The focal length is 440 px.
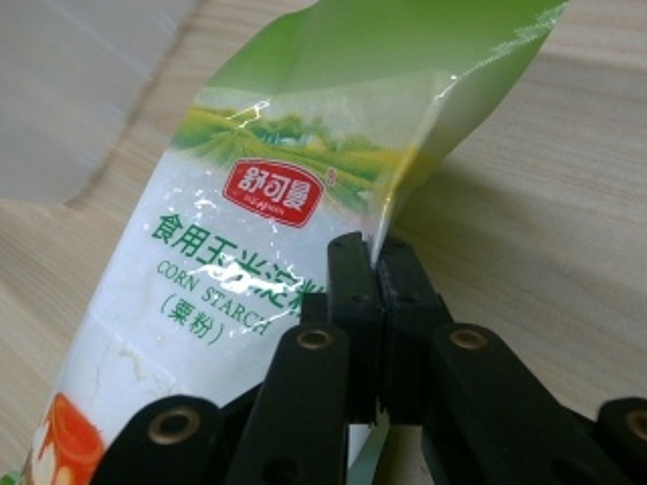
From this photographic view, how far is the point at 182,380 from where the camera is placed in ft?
0.326

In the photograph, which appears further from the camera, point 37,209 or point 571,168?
point 37,209

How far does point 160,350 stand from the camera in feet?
0.354

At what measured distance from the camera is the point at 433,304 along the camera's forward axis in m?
0.078

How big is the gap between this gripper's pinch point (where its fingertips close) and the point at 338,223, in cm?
1.3

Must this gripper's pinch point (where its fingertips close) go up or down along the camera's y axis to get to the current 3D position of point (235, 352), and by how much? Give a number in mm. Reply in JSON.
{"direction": "down", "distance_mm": 19}

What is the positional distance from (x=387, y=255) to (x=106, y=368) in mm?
76

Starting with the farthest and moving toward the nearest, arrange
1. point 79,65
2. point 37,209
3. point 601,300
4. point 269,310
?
point 37,209, point 79,65, point 601,300, point 269,310

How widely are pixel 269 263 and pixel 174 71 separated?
15.3 centimetres

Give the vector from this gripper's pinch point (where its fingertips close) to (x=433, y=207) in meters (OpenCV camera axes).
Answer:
(0.028, -0.019, 0.038)

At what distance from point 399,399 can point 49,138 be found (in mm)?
189

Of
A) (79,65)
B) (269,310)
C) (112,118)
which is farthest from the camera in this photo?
(112,118)

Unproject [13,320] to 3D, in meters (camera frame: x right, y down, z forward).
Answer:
(-0.158, 0.040, 0.223)

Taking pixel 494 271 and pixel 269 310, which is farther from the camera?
pixel 494 271

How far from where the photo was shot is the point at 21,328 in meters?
0.220

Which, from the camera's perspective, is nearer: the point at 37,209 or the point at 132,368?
the point at 132,368

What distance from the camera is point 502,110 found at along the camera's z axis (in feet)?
0.490

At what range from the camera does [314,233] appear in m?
0.110

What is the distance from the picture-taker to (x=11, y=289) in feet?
0.754

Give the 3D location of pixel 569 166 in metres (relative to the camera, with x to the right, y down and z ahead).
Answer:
(0.077, -0.024, 0.136)

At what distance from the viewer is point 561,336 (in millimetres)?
127

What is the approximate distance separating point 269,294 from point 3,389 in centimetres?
18.9

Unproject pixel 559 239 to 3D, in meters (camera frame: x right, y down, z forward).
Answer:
(0.072, -0.001, 0.133)

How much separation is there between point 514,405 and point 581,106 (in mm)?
120

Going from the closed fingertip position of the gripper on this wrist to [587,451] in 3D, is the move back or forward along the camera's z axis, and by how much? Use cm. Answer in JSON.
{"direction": "back", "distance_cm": 6.3}

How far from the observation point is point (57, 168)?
0.202 metres

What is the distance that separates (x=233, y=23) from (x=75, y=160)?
99 mm
